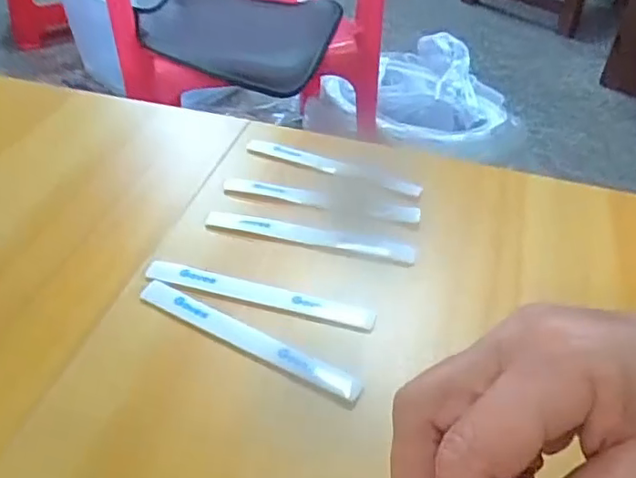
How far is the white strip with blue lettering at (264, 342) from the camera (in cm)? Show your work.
Edge pixels: (144, 287), (361, 394)
Actual span ~ 11.4 cm
Span in the image = sqrt((361 - 144)**2 + (394 - 287)**2) = 242 px
Focal length ~ 600 px
Distance = focal length * actual span / span in the image = 600 * 11.4 / 242 = 28.3 cm
